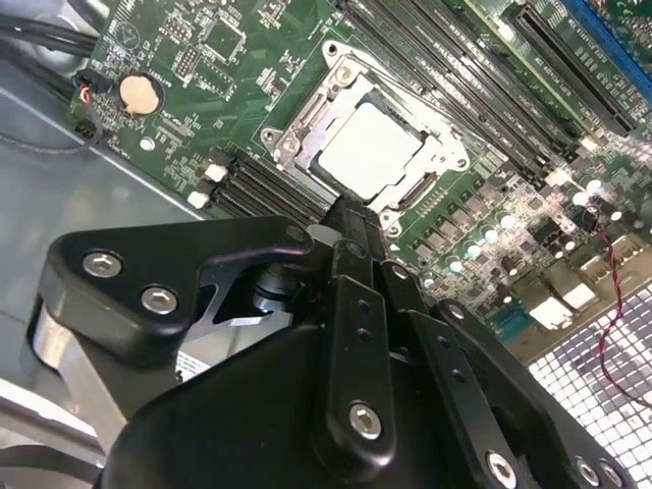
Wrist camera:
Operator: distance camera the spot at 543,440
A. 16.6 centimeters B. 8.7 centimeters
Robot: B. 8.7 centimeters
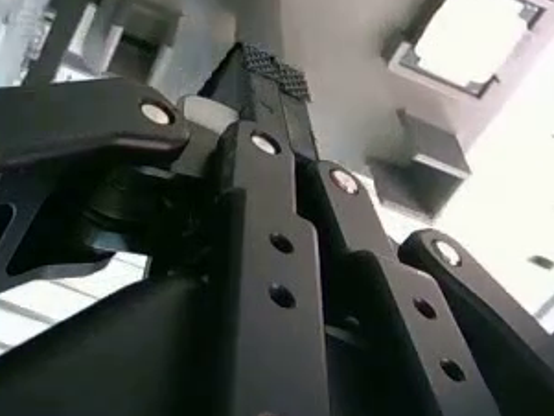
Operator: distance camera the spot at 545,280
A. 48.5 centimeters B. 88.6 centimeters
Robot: A. 48.5 centimeters
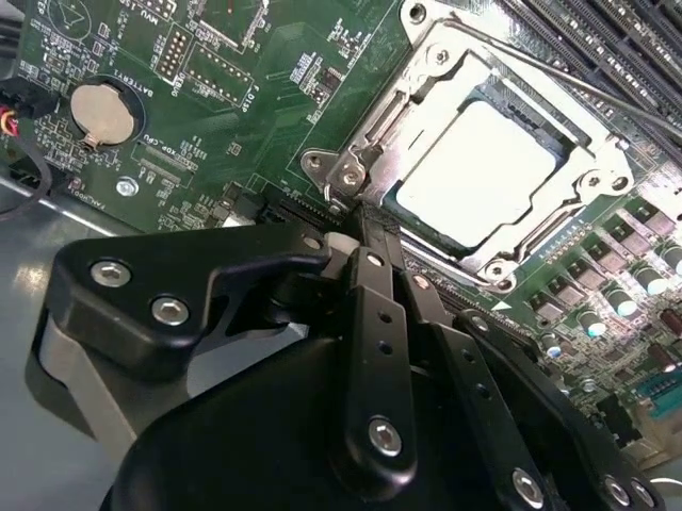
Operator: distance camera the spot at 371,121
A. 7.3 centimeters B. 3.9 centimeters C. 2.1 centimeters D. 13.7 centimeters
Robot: D. 13.7 centimeters
